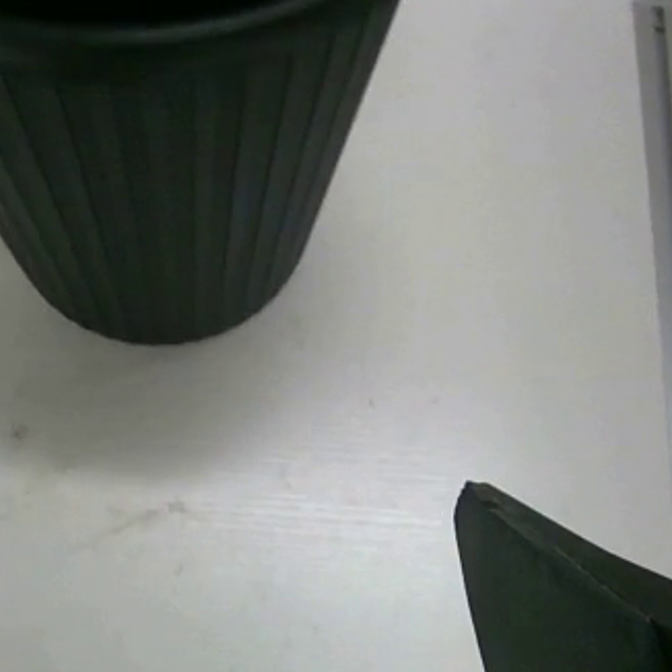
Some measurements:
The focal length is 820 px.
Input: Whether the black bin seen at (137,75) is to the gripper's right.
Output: no
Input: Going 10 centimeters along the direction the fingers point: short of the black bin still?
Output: yes
